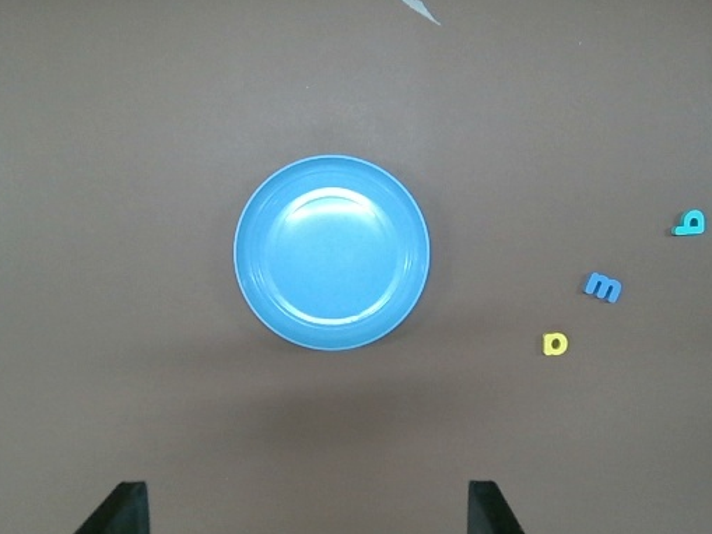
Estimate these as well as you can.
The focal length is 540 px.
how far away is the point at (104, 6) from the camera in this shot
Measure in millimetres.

541

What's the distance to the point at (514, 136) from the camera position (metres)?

0.568

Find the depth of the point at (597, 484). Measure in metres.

0.601

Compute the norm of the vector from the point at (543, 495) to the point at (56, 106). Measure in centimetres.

66.5

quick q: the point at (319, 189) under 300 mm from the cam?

no

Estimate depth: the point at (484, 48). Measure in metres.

0.559

